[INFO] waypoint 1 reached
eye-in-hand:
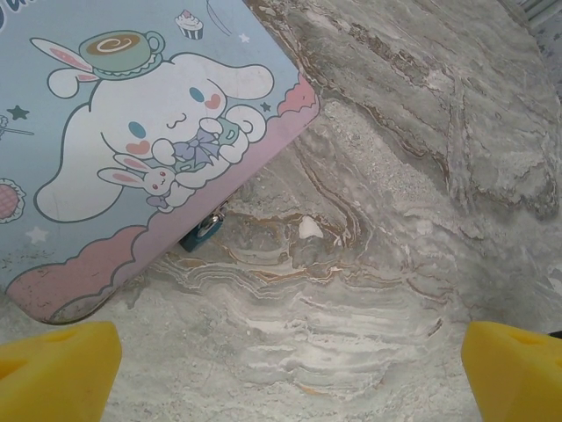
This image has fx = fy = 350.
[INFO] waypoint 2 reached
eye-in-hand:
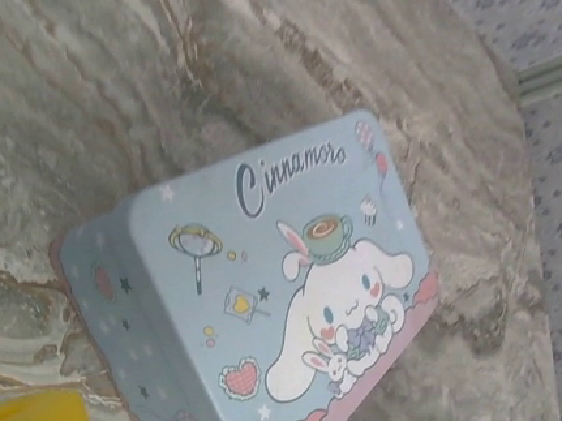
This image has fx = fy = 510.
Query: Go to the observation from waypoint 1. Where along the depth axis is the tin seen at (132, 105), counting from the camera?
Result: 14.7 centimeters
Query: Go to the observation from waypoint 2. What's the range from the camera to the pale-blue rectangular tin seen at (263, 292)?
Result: 21.1 centimeters
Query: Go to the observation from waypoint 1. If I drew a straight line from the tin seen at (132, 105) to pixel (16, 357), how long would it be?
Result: 10.8 centimeters
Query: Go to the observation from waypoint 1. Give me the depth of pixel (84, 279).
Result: 12.1 centimeters
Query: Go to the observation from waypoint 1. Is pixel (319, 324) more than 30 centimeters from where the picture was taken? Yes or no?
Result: No
